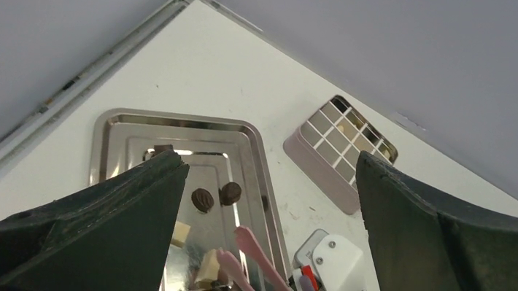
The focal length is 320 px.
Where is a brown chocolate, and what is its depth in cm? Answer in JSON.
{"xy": [203, 200], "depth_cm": 44.0}
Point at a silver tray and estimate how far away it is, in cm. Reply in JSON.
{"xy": [218, 143], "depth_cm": 52.3}
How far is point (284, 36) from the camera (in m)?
0.78
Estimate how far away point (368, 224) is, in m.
0.13
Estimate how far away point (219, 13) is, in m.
0.73
